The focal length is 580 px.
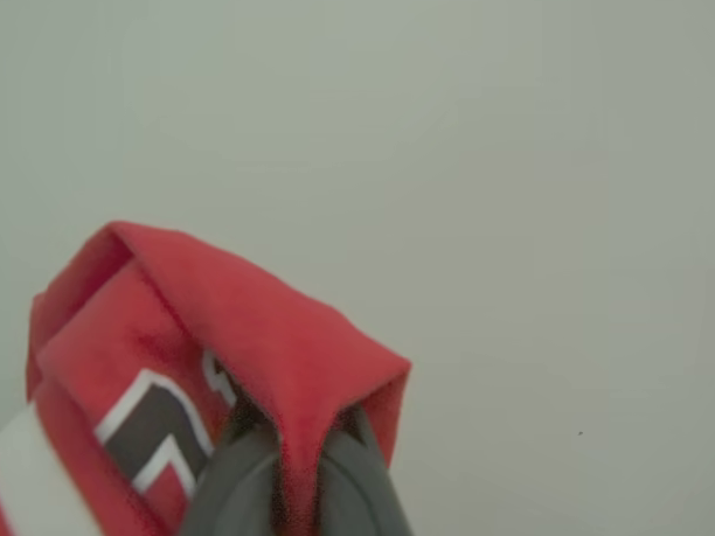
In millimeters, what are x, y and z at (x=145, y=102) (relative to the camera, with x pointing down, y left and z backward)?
(-135, 174, -457)

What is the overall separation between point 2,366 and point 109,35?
0.946 feet

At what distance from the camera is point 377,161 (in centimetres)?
46.7

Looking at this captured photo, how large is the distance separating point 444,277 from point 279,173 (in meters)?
0.161

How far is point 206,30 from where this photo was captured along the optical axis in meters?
0.463

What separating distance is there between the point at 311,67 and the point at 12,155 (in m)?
0.249

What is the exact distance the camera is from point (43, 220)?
44.7 centimetres

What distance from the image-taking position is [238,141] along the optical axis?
0.475m

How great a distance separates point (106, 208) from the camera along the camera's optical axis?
1.504ft

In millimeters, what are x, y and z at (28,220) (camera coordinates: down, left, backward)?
(-40, 270, -444)

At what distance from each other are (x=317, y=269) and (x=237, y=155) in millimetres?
116

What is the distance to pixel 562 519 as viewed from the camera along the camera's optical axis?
51.4 cm

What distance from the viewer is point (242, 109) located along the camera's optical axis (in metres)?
0.472

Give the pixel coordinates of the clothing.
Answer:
(216, 318)

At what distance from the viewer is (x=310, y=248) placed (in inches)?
18.94
